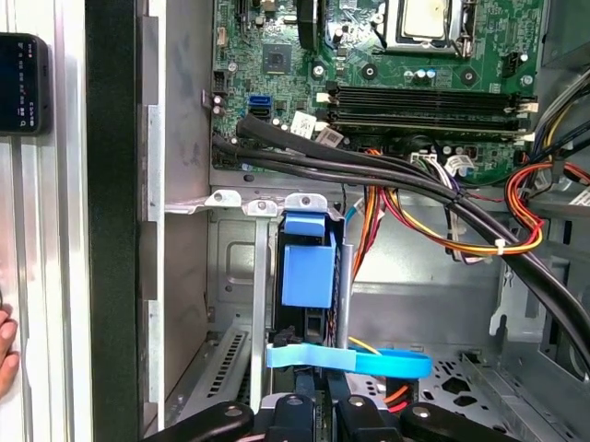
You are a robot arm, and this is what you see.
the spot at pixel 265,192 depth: 30 cm.
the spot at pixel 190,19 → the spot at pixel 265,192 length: 13 cm.
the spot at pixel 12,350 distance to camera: 33 cm.
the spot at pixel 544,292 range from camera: 20 cm.
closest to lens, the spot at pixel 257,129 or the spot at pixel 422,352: The spot at pixel 257,129.
